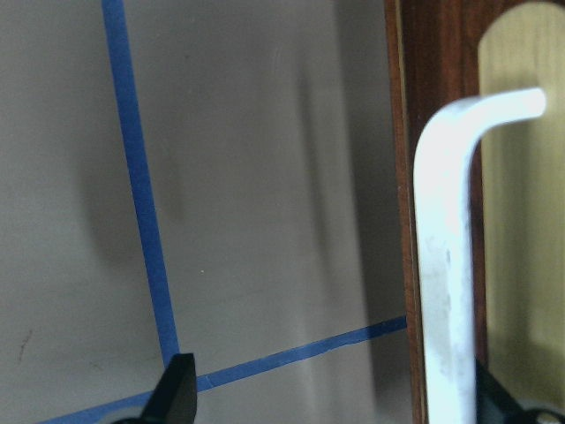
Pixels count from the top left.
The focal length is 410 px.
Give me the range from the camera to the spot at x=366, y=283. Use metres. about 0.283 metres
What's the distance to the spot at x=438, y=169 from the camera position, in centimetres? about 11.8 centimetres
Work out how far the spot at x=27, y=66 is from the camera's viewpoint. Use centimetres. about 19.4 centimetres
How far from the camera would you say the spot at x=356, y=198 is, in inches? about 10.6 inches
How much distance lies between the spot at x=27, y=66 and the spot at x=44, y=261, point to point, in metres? about 0.096 metres
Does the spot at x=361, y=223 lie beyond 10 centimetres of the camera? yep
